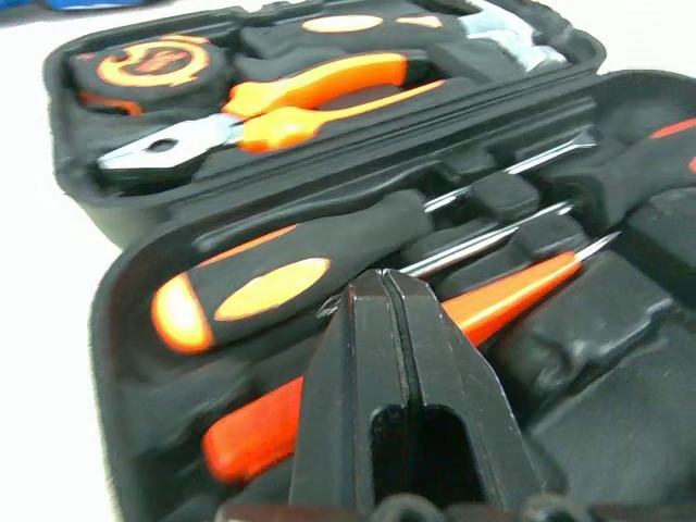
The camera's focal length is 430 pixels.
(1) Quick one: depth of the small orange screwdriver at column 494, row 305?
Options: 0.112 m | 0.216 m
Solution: 0.112 m
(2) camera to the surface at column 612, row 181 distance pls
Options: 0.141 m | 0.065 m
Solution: 0.141 m
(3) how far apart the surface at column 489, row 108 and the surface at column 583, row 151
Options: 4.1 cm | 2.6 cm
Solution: 4.1 cm
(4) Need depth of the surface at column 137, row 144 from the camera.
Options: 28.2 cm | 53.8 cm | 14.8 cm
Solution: 14.8 cm
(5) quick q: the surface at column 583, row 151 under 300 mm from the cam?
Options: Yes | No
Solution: Yes
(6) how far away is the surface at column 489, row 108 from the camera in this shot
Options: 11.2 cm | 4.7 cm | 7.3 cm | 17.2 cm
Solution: 17.2 cm
